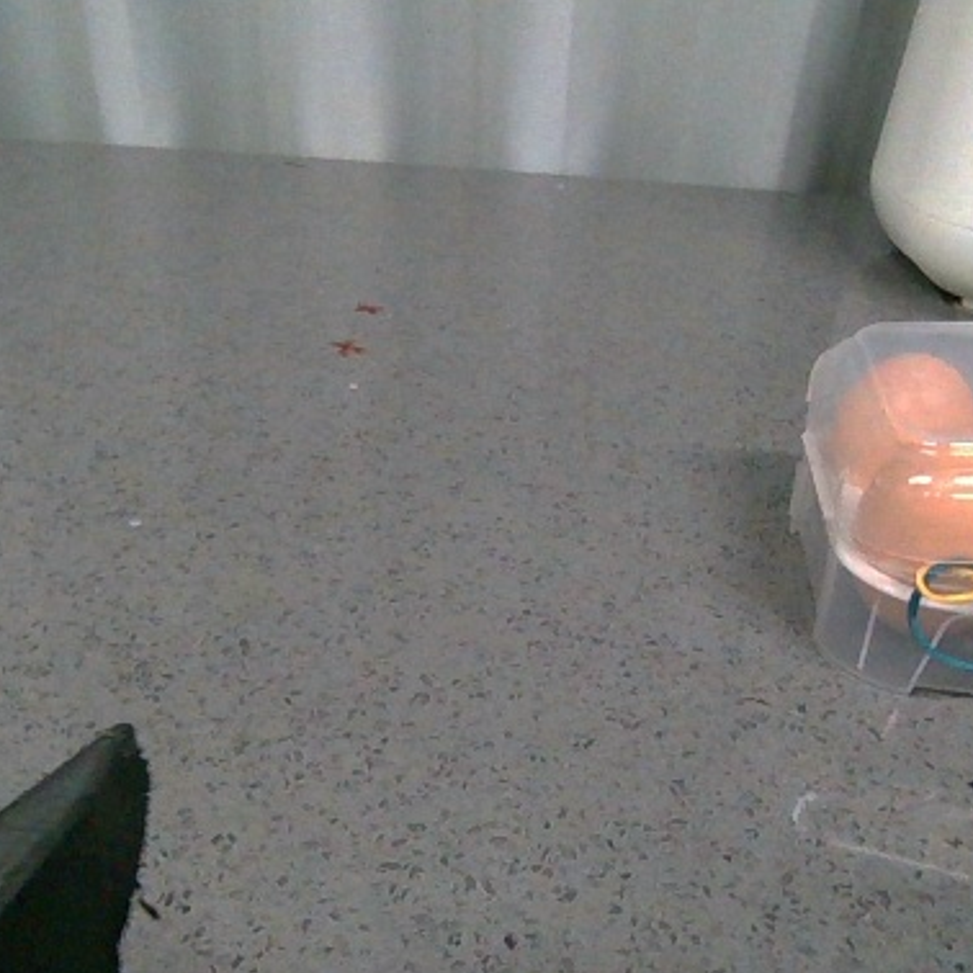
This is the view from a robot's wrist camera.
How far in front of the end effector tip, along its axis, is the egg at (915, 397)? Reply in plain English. Looking down the gripper's axis, the fingertips are behind the egg at (915, 397) by 19 cm.
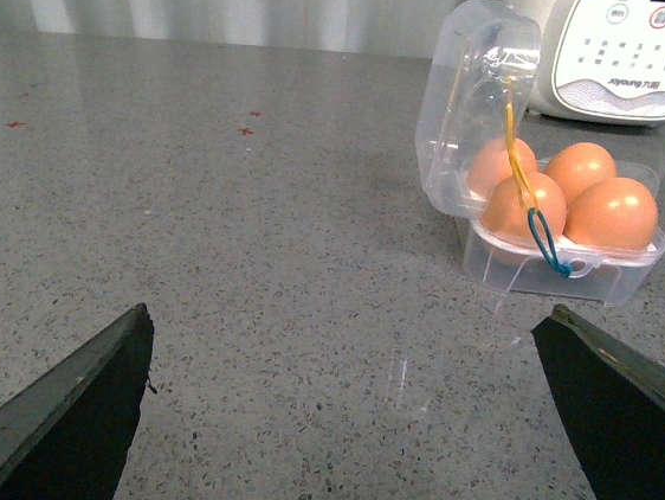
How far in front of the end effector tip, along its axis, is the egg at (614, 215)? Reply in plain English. Looking down the gripper's axis, the fingertips are behind the egg at (614, 215) by 12 cm.
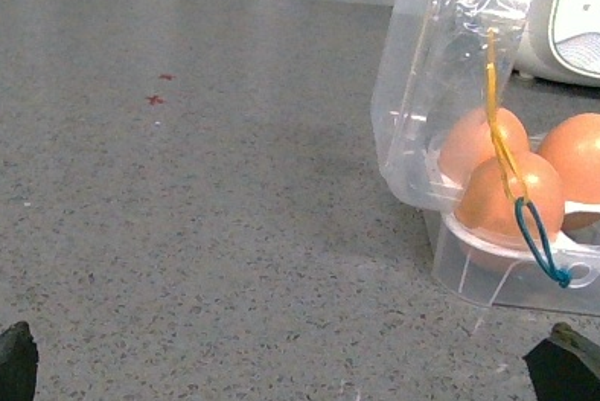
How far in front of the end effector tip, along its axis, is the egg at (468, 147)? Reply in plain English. Looking down the gripper's axis, the fingertips are behind the egg at (468, 147) by 17 cm.
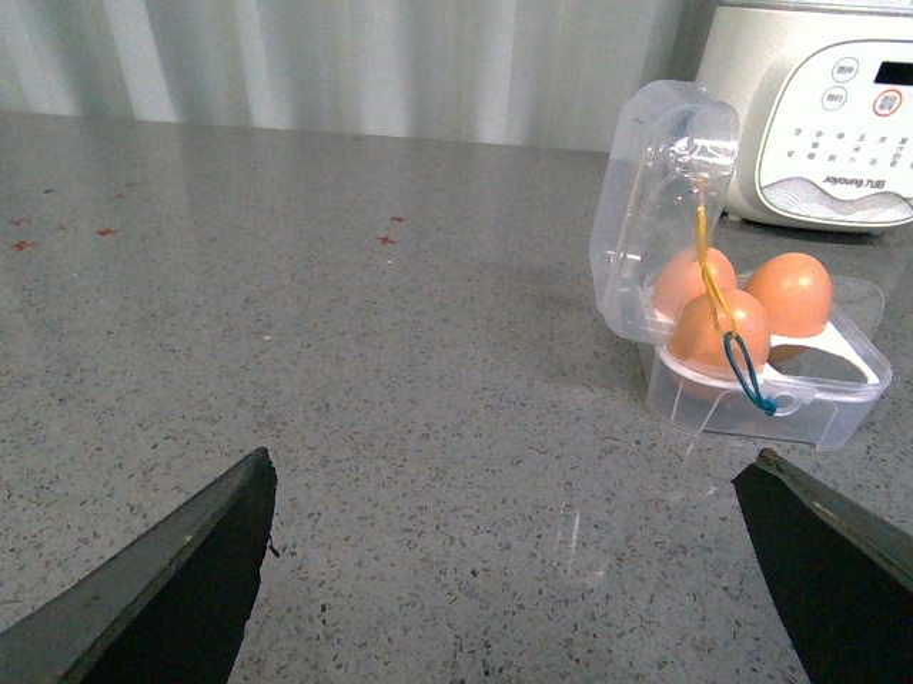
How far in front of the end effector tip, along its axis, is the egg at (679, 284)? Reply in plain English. Looking down the gripper's axis, the fingertips are behind the egg at (679, 284) by 17 cm.
